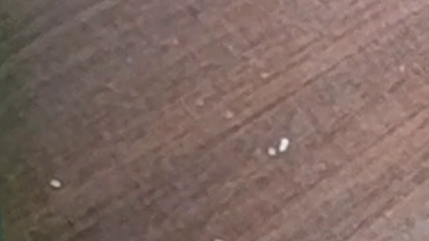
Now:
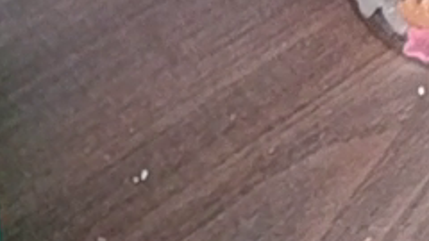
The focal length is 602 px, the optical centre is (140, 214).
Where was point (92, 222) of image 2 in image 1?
[207, 213]
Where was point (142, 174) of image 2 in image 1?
[280, 143]
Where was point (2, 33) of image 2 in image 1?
out of view
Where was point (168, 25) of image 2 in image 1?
out of view
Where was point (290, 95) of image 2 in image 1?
out of view
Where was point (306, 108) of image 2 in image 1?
out of view
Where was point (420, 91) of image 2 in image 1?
out of view
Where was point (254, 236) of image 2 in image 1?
out of view
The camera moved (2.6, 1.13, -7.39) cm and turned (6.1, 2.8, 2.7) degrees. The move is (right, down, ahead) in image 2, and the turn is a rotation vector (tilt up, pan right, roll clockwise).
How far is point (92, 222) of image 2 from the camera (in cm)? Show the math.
In image 1: (207, 213)
Lens distortion: small
Corrected for the turn = (207, 213) rotated by (-6.1, -2.8, -2.7) degrees = (179, 275)
Disparity in x = 179 − 92 = 87 px
Pixels from centre = 179 − 140 = 39 px
Depth = (focal length × move right − pixels from centre × move ahead) / disparity = (602 × 2.6 − 39 × (-7.39)) / 87 = (1565.2 − (-288.21)) / 87 = 1853.41 / 87 = 21.3 cm
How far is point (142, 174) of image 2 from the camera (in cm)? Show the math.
In image 1: (280, 143)
Lens distortion: small
Corrected for the turn = (280, 143) rotated by (-6.1, -2.8, -2.7) degrees = (246, 202)
Disparity in x = 246 − 142 = 104 px
Pixels from centre = 246 − 140 = 106 px
Depth = (focal length × move right − pixels from centre × move ahead) / disparity = (602 × 2.6 − 106 × (-7.39)) / 104 = (1565.2 − (-783.34)) / 104 = 2348.54 / 104 = 22.6 cm
